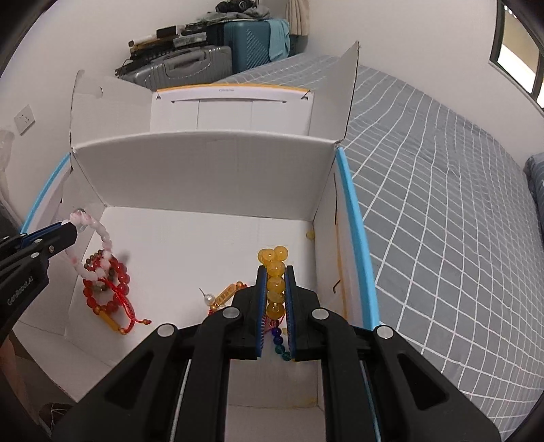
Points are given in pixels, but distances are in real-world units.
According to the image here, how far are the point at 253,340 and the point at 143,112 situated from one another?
464 millimetres

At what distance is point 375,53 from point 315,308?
1197 mm

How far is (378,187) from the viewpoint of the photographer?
333 mm

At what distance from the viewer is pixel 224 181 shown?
0.729 feet

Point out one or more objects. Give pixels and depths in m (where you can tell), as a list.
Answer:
- yellow bracelet [274, 272]
- checked bed [442, 203]: 0.335 m
- red bracelet [108, 289]

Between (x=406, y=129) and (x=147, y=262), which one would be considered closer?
(x=147, y=262)

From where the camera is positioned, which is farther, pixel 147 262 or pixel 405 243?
pixel 405 243

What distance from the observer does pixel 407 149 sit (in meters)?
0.451

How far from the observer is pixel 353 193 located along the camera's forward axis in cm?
14.5

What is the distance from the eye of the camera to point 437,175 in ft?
1.316

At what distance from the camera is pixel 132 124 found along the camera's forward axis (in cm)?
30.2

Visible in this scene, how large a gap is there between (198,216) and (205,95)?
0.265 meters

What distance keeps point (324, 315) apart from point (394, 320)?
18.8cm

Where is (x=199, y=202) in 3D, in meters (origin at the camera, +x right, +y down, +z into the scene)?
(-0.099, -0.024, 0.252)

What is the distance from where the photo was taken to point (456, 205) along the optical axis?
0.340 metres

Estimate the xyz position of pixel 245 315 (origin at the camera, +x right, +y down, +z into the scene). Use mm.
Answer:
(-12, 36, 75)

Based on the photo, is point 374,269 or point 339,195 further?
point 374,269

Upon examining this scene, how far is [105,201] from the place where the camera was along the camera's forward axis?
250 millimetres
